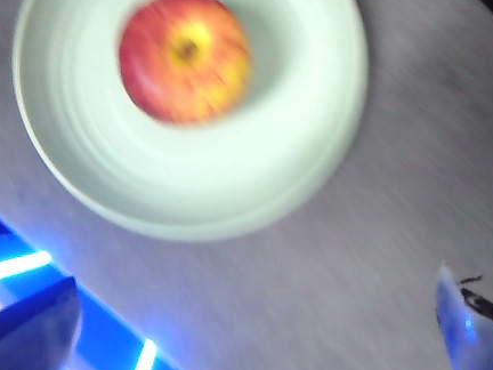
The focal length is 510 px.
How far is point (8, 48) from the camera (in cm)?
31.5
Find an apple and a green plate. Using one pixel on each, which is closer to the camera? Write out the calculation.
Apple: pixel (184, 46), depth ≈ 25.3 cm
Green plate: pixel (217, 179), depth ≈ 32.1 cm
Comparison: 25.3 < 32.1
Answer: apple
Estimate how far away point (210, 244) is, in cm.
33.1
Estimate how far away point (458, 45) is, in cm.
31.9
